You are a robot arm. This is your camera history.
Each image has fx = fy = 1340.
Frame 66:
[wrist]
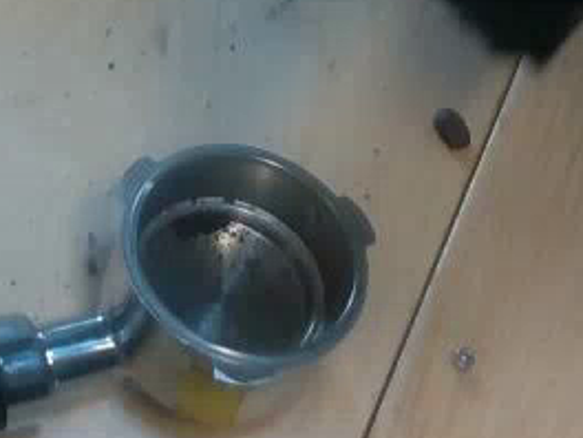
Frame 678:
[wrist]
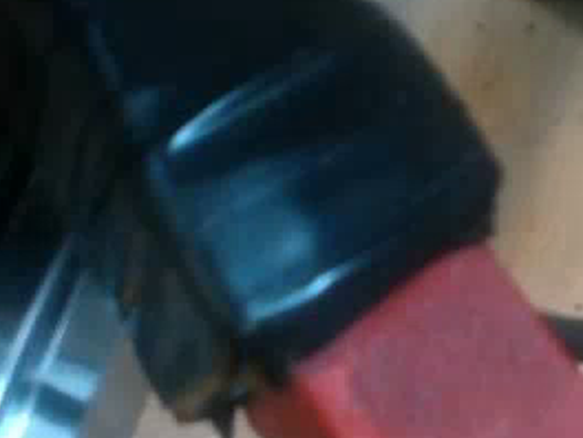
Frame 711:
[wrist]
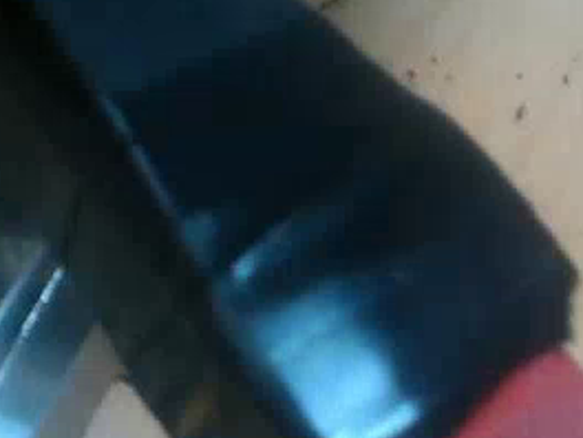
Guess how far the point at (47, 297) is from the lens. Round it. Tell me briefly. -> 9 in.
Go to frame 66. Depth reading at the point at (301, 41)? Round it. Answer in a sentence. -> I'd estimate 15 in.
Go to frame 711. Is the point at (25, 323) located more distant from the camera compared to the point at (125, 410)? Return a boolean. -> false
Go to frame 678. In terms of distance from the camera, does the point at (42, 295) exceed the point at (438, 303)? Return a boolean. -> true
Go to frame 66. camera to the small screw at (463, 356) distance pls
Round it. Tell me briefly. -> Roughly 14 in.
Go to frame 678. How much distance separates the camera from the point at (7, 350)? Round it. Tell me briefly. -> Estimated at 9 in.
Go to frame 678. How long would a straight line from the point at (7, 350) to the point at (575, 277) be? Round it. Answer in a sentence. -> They're about 6 in apart.
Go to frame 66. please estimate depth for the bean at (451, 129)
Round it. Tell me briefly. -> Approximately 15 in.
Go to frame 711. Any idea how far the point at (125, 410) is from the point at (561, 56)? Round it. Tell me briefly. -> Estimated: 6 in.
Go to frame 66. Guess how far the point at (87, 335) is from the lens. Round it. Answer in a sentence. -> I'd estimate 12 in.
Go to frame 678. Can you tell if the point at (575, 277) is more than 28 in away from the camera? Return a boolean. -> false
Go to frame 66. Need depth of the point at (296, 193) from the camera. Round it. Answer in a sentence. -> I'd estimate 13 in.
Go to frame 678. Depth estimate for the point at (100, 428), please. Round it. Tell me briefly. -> Around 10 in.
